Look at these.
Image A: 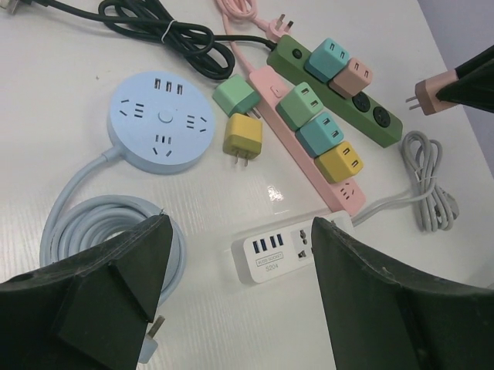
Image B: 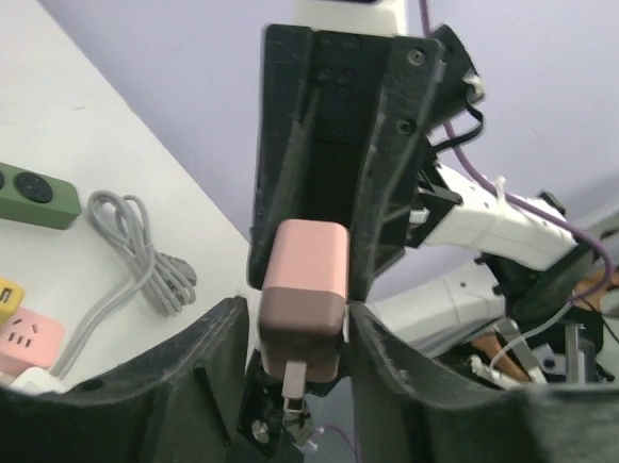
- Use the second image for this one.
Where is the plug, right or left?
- Left.
